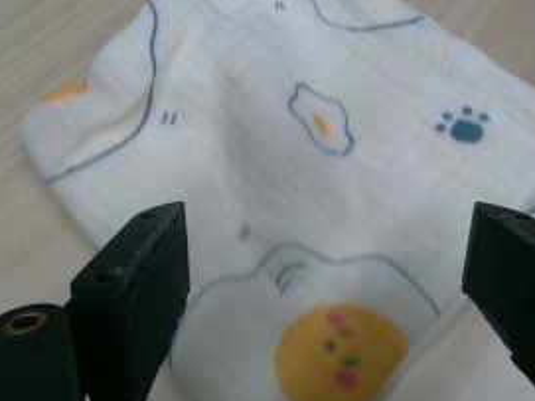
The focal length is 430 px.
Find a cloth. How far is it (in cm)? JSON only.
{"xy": [332, 119], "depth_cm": 15.6}
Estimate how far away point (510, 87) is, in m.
0.159
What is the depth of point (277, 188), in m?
0.146
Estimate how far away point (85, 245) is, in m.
0.141
